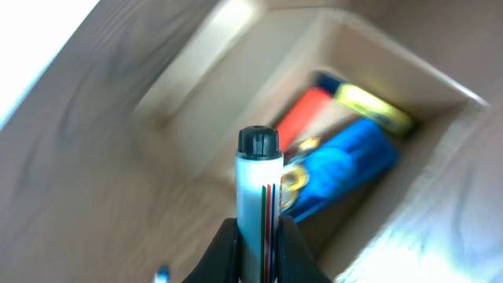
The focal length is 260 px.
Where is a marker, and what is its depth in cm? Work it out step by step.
Position in the image: (259, 156)
Edges: (236, 204), (280, 204)
Apparent size = 280 - 236 = 44 px
Physical size ≈ 1.4 cm
Distance = focal length · physical size / apparent size = 260 · 1.4 / 44 = 8.3 cm
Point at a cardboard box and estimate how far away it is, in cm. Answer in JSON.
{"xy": [297, 42], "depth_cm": 24.2}
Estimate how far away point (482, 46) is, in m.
0.290
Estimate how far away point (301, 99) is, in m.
0.279
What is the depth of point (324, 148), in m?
0.272
